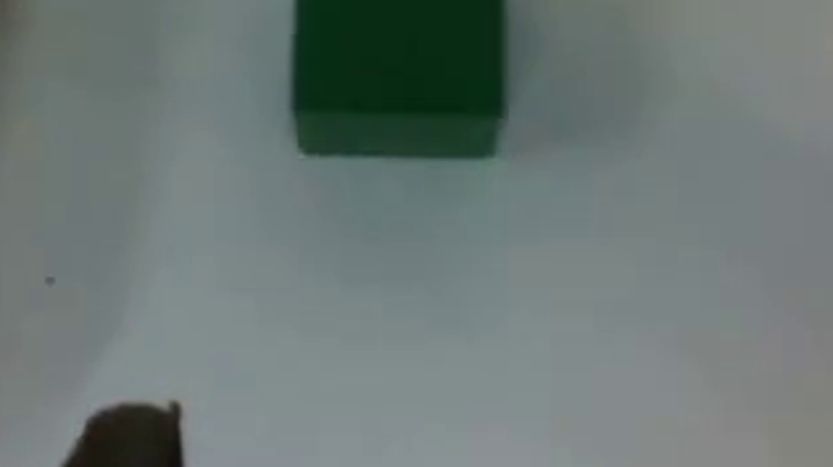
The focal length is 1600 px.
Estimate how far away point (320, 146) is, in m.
0.398
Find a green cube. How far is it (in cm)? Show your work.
Position in the image: (399, 48)
Endpoints: (293, 34), (504, 34)
Span in pixels = 504 - 293 = 211 px
Actual span ~ 4.8 cm
Depth = focal length * actual span / span in pixels = 1600 * 4.8 / 211 = 36.4 cm
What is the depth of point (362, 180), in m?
0.406
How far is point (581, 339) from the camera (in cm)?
39.1
